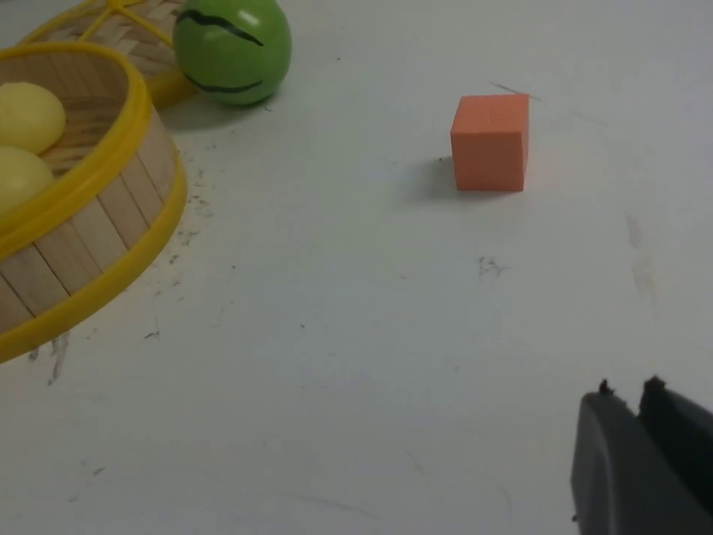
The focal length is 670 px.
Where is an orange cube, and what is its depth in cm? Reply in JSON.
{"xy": [491, 123], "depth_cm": 32.0}
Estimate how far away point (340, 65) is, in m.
0.469
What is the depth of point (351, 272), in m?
0.321
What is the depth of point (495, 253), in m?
0.309
